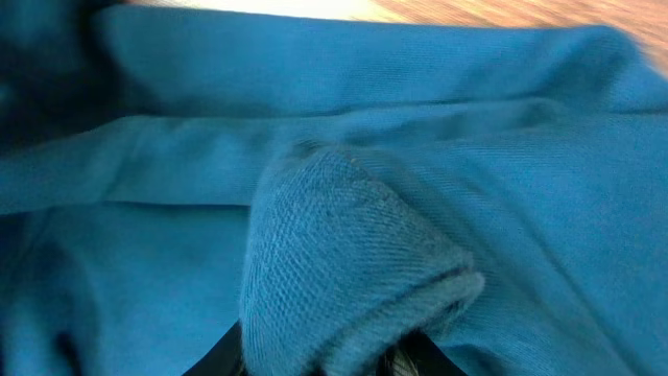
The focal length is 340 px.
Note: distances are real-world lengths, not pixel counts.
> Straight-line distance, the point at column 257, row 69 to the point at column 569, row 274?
Approximately 16.3 cm
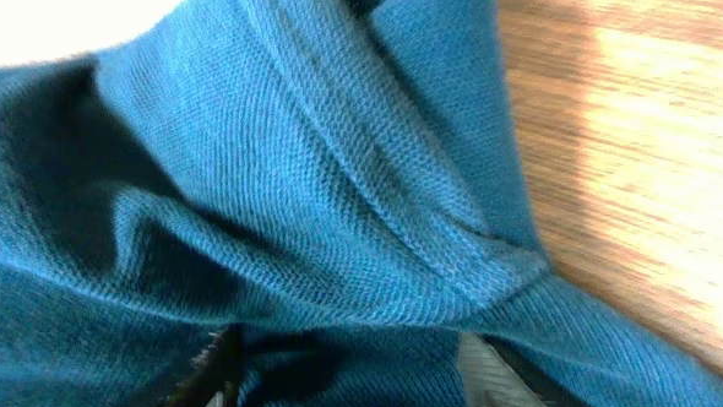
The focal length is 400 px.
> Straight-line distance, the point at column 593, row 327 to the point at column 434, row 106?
Approximately 5.7 cm
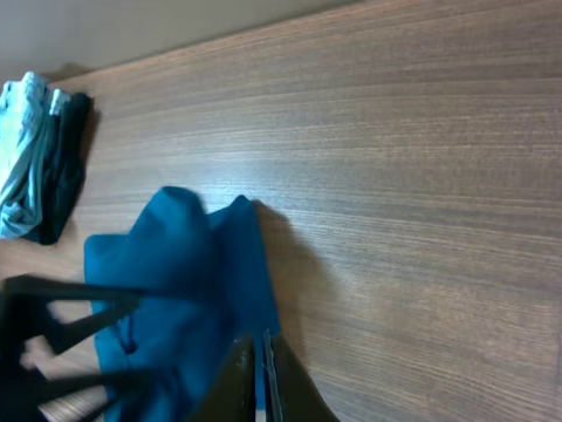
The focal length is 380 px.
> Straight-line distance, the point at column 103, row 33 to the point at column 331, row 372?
Approximately 53.7 cm
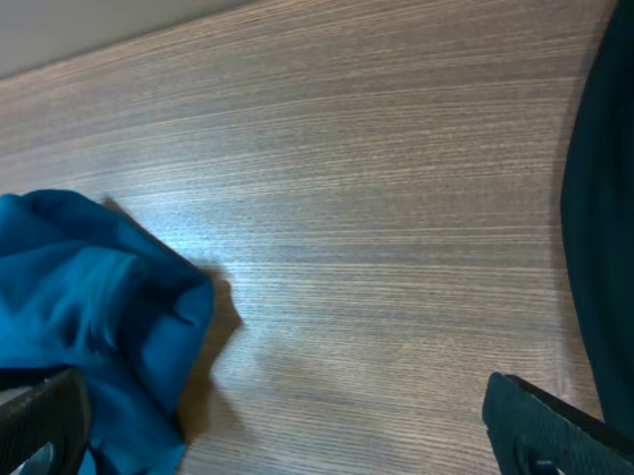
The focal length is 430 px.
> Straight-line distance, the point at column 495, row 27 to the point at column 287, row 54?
Approximately 15.9 cm
